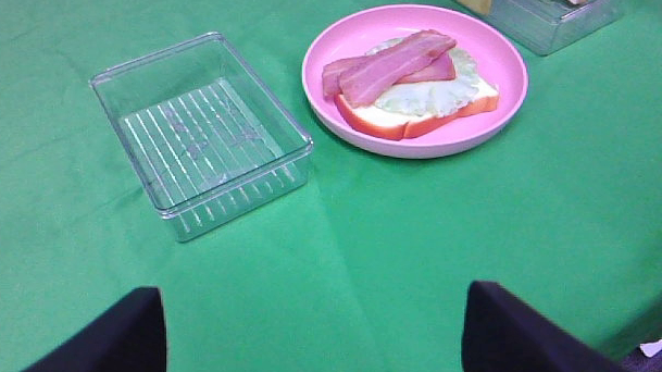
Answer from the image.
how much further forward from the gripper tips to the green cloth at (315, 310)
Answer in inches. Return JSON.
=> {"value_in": 8.9}
